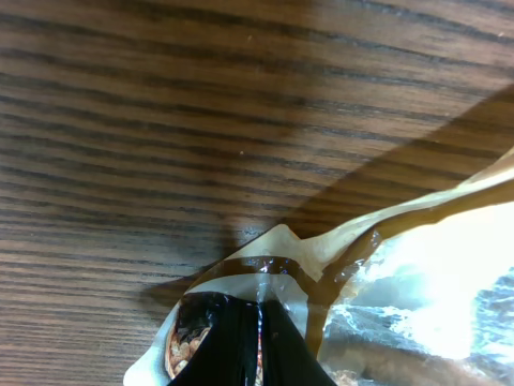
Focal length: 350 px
Relative to the jaws, the side-to-side position of the packet is 5.0cm to the right.
In the gripper frame, the vertical correction needed to align with the packet is 0.8cm up.
